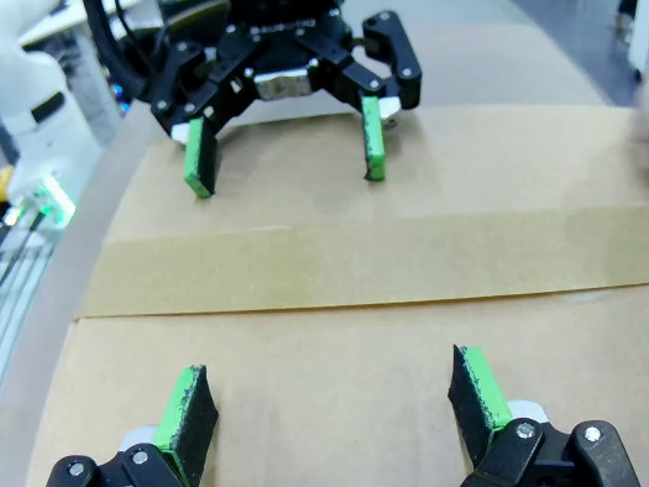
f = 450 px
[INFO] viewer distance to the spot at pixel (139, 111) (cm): 53.3
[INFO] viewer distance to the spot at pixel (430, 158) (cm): 22.9
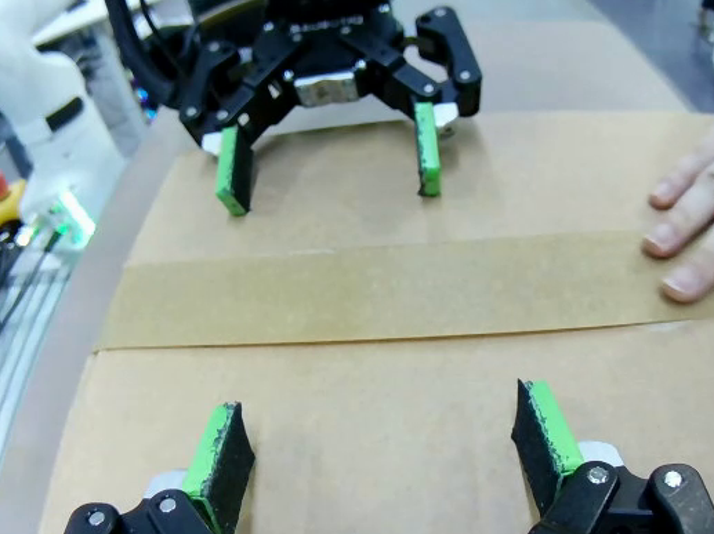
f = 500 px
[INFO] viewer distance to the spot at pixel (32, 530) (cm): 23.8
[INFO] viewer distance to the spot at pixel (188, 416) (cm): 16.2
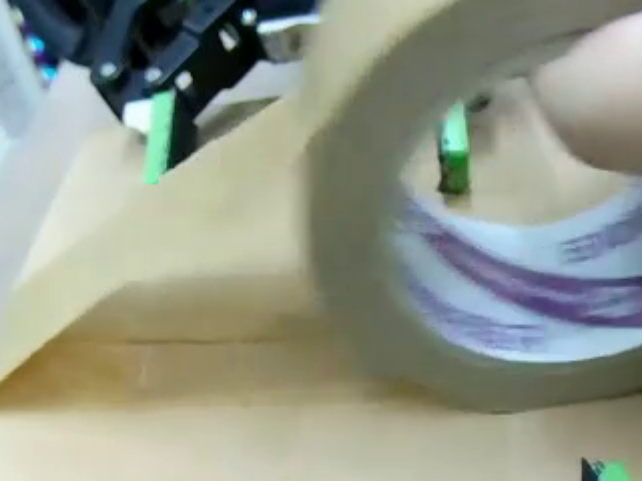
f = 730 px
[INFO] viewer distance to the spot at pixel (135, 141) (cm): 27.2
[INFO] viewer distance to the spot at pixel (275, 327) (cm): 18.1
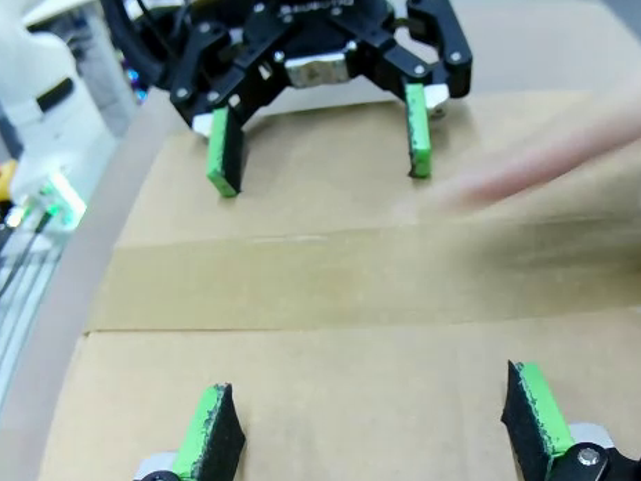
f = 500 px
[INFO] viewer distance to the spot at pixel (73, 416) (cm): 16.4
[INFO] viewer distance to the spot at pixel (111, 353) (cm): 18.3
